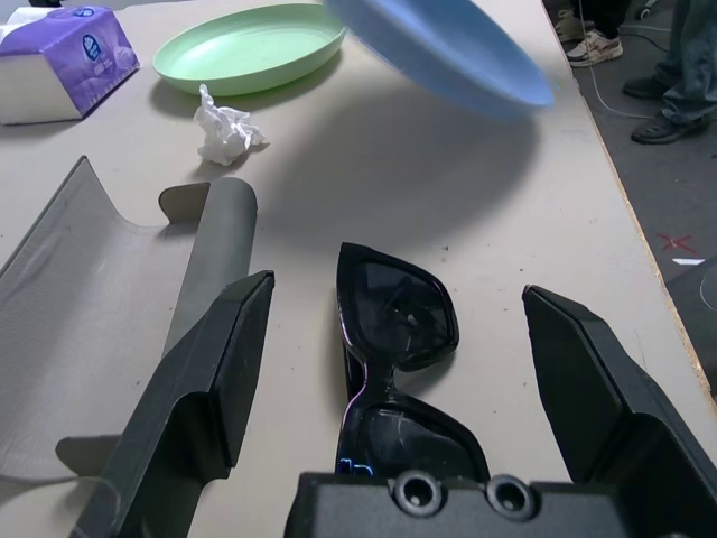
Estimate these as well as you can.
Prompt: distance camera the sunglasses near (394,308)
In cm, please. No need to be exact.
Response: The sunglasses near (394,308) sits about 18cm away.

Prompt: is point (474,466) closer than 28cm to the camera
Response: yes

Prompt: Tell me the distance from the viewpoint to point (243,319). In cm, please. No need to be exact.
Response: Maybe 10cm.

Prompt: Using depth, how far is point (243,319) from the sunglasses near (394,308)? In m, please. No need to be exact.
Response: Around 0.10m, point to point.

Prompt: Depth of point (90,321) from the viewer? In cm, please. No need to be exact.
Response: Looks like 21cm.

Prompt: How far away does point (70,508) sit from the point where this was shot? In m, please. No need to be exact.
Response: Looks like 0.16m.

